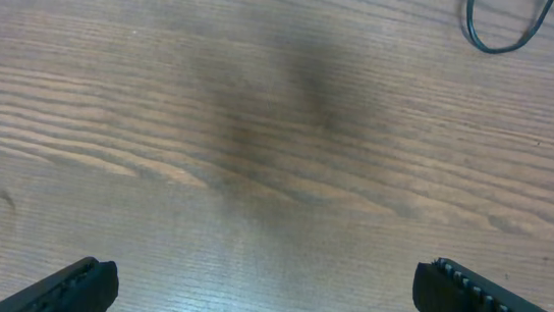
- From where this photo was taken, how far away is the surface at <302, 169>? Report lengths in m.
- 0.288 m
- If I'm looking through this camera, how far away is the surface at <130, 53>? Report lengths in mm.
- 308 mm
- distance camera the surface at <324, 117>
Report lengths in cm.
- 30.2 cm
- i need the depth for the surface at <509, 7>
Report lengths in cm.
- 34.4 cm
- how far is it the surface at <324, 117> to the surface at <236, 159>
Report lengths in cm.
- 8.8 cm
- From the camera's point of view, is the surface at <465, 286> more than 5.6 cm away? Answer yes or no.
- yes
